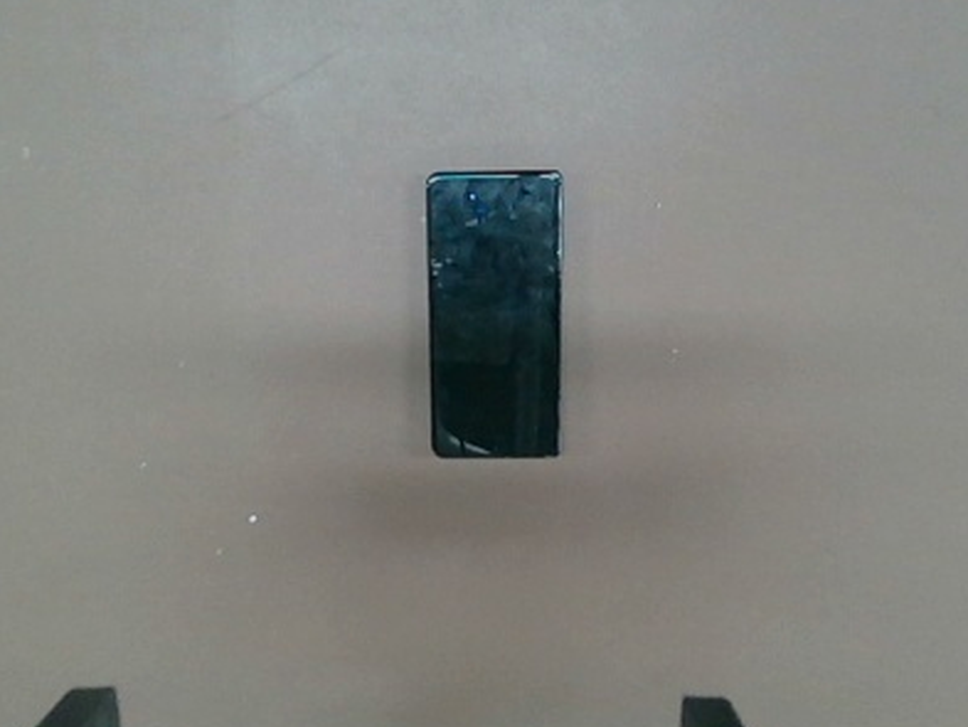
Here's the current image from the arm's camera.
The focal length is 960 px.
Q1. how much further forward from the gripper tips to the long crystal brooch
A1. no long crystal brooch in this image

Q2. Is a phone in the frame? Write 1 for yes and 0 for no.
A2. 1

